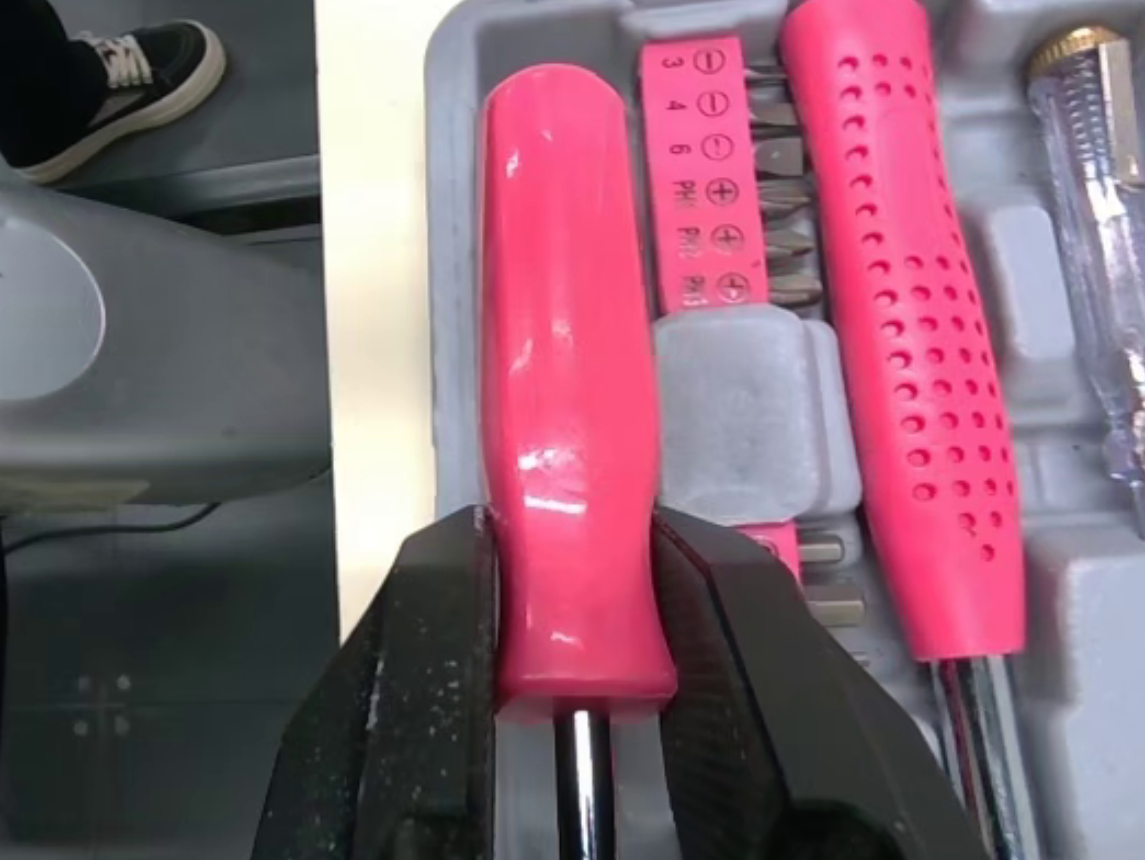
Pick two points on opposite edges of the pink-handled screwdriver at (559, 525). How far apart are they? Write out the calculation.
Actual span ≈ 1.6 cm
Edge pixels: (497, 530), (650, 520)
Span in pixels = sqrt((650 - 497)^2 + (530 - 520)^2) = 153 px
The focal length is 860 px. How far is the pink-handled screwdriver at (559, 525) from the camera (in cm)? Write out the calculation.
Distance = focal length * actual span / span in pixels = 860 * 1.6 / 153 = 9.0 cm
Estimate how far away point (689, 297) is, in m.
0.13
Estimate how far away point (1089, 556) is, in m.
0.12
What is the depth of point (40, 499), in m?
0.24
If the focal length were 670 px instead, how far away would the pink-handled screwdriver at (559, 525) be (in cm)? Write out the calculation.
Distance = focal length * actual span / span in pixels = 670 * 1.6 / 153 = 7.0 cm
